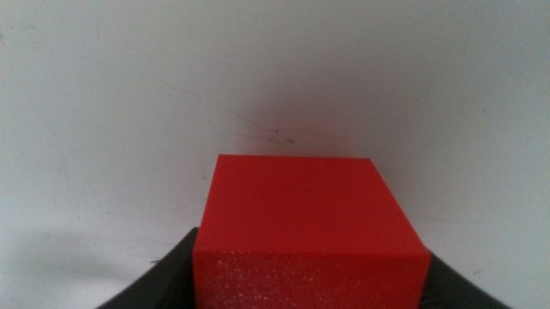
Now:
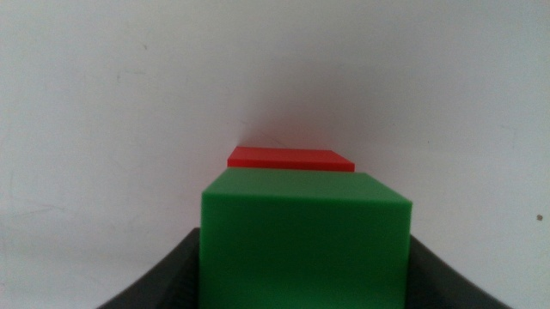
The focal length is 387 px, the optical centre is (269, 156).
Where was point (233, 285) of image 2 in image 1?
moved
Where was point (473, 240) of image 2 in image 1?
[543, 245]
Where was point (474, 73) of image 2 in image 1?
out of view
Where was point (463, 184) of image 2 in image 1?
[538, 167]
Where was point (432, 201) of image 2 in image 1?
[484, 193]
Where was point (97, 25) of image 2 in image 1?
out of view
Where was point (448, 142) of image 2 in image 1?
[518, 103]
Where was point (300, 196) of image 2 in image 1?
moved
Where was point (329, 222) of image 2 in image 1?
moved
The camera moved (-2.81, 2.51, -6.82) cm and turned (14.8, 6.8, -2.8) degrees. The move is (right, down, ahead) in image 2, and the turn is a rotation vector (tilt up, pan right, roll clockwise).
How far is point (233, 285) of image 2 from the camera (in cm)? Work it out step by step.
Match in image 1: it moved, so can't triangulate
Depth by eye ≈ 9.1 cm
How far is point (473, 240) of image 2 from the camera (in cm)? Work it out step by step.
Match in image 1: (543, 245)
Lens distortion: small
With the camera's turn undone = (543, 245) rotated by (-14.8, -6.8, 2.8) degrees = (495, 361)
Shift in y = 361 - 240 = 121 px
Pixels from centre = 361 - 156 = 205 px
Depth = (focal length * move down - pixels from centre * move ahead) / shift = (387 * 2.51 - 205 * (-6.82)) / 121 = (971.37 - (-1398.1)) / 121 = 2369.47 / 121 = 19.6 cm
